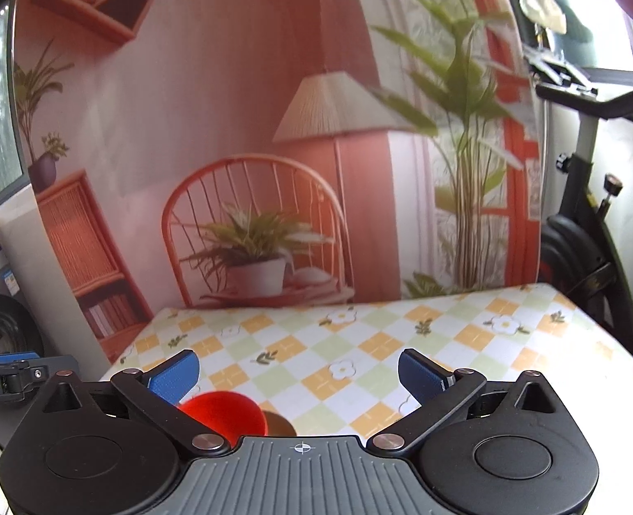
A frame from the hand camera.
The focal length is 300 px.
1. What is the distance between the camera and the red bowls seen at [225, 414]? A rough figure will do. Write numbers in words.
Three hundred twenty-seven millimetres.
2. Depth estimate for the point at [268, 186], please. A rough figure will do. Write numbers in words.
Six hundred twenty-five millimetres.
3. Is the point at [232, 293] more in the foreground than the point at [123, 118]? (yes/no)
No.
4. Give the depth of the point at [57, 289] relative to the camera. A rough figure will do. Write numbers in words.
One thousand thirteen millimetres.
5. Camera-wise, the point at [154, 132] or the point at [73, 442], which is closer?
The point at [73, 442].
